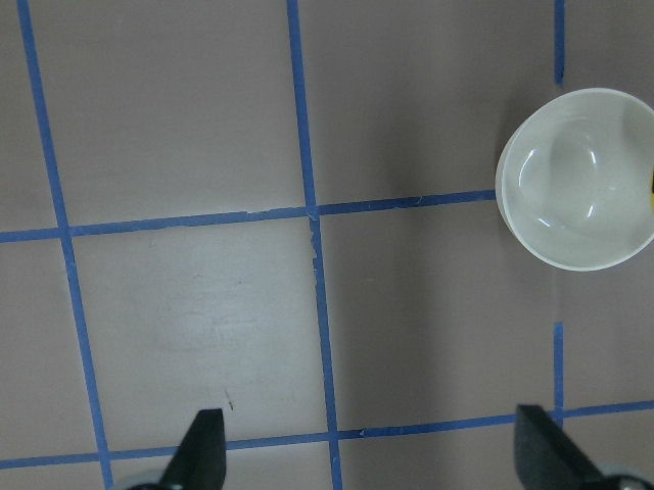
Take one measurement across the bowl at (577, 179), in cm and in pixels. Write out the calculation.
Physical size ≈ 14.8 cm
Opposite edges: (574, 91), (574, 271)
Size in the image = 271 - 91 = 180 px
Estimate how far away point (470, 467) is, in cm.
51.1
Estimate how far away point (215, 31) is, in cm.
43.0
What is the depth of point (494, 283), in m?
0.478
